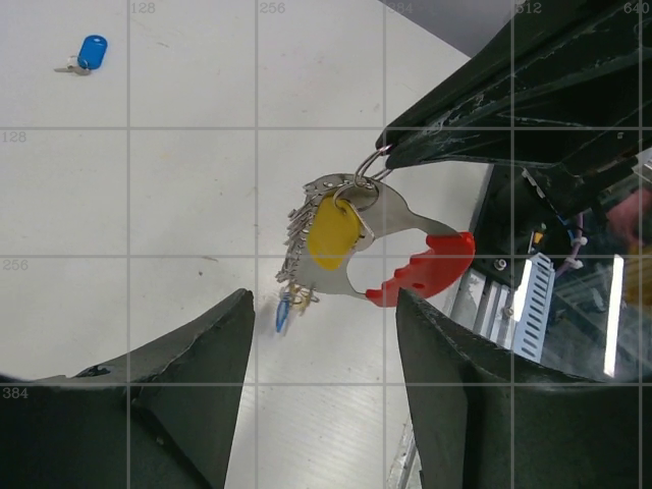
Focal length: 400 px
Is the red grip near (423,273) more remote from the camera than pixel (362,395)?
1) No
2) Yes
1
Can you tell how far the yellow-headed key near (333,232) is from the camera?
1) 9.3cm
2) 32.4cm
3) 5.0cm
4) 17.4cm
4
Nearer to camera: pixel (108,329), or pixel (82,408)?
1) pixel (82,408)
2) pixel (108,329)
1
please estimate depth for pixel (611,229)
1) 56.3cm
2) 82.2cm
1
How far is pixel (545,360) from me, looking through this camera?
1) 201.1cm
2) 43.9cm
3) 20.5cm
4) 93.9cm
2
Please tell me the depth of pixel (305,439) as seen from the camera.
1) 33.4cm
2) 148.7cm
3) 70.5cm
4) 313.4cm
1
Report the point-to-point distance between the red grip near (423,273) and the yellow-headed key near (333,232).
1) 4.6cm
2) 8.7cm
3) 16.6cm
1
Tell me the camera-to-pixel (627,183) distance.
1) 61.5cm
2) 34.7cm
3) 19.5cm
1
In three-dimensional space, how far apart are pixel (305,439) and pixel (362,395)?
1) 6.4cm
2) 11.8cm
1
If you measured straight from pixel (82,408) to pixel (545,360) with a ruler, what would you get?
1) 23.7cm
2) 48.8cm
2
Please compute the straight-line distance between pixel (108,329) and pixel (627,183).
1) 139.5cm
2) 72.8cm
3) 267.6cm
2
